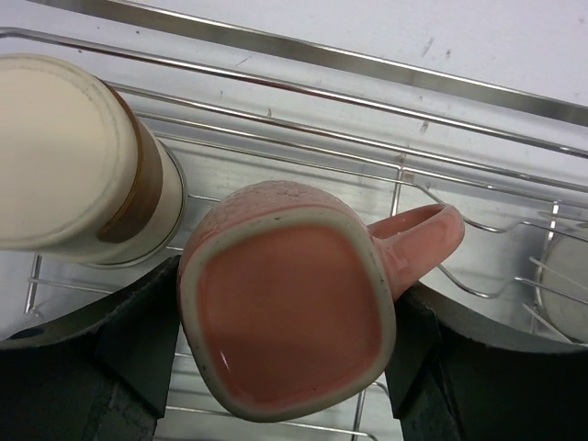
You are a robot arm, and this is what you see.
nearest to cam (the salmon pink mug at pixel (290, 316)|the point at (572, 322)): salmon pink mug at pixel (290, 316)
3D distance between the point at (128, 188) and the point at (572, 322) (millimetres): 242
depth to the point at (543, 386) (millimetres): 54
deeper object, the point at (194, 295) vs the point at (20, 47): point at (20, 47)
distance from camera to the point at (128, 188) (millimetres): 121
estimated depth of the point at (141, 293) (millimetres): 106
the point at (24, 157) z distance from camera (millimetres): 110
